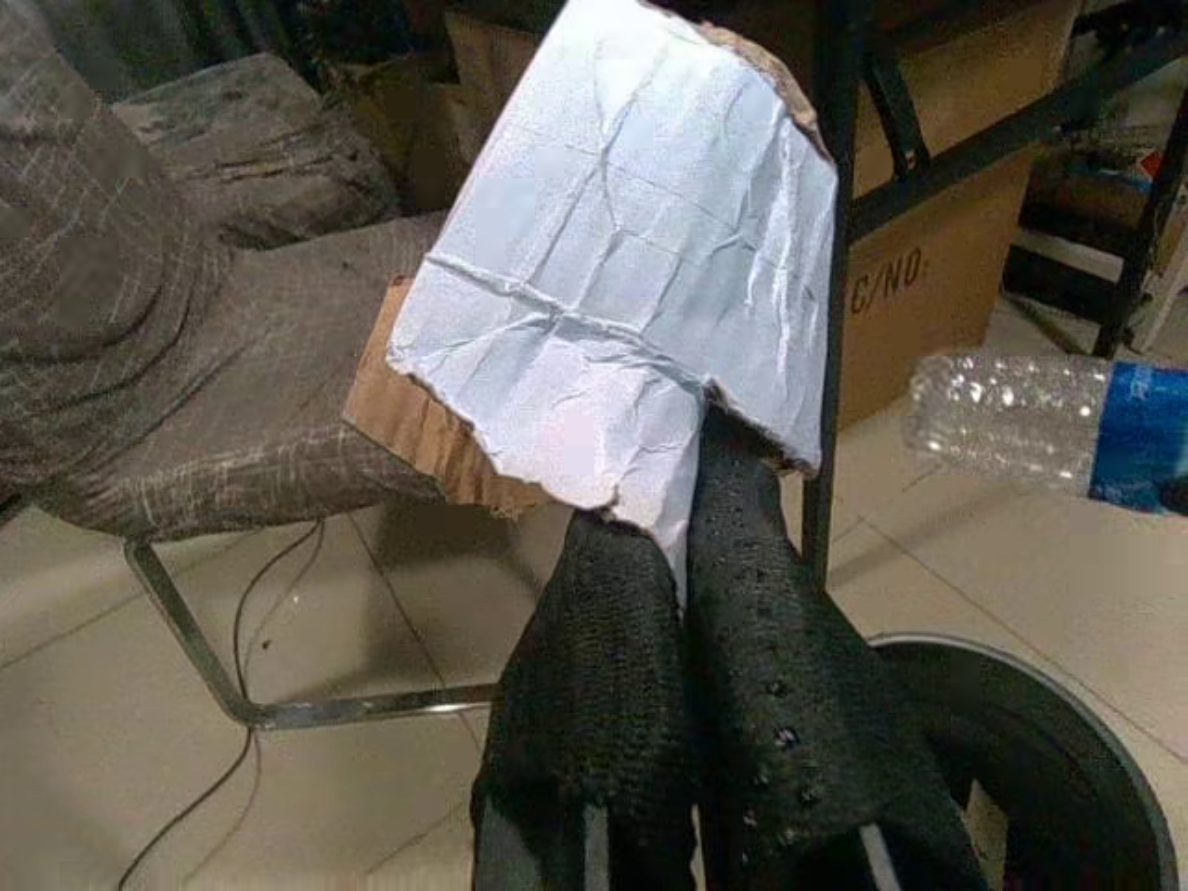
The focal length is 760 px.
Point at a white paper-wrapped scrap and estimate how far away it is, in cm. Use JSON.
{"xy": [624, 268], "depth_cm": 9.3}
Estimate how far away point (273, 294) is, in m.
0.74
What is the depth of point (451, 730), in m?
0.83
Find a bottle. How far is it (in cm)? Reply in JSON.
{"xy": [1073, 426], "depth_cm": 25.5}
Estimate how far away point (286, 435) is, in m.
0.58
